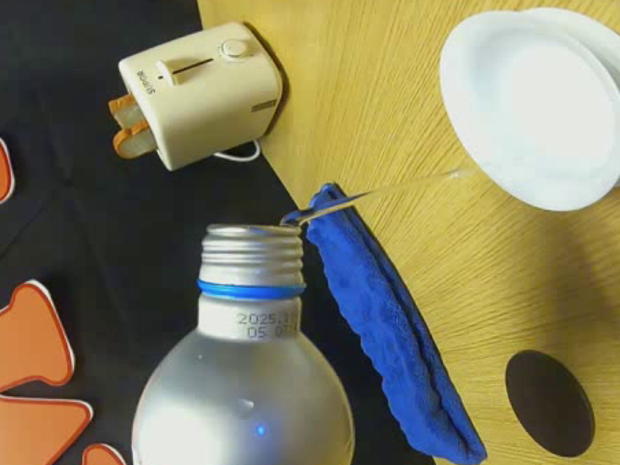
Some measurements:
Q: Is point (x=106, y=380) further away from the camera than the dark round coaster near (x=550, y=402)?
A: Yes
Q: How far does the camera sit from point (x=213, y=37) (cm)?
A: Depth: 41.8 cm.
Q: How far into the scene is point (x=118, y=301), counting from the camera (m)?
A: Estimated at 0.526 m.
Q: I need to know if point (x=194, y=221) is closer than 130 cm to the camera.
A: Yes
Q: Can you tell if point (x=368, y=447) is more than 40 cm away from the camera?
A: Yes
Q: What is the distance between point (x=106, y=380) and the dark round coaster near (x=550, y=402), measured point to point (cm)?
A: About 49.2 cm, straight-line.
